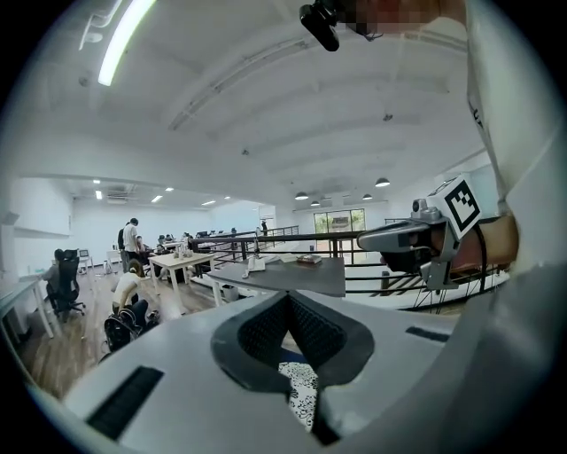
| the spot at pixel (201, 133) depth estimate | 101.2 inches |
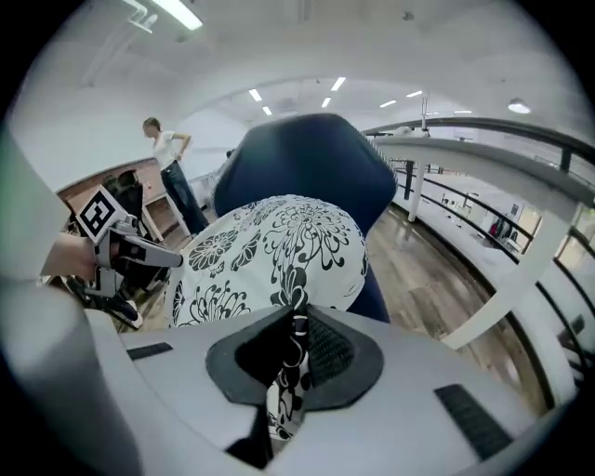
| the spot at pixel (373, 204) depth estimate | 12.9 inches |
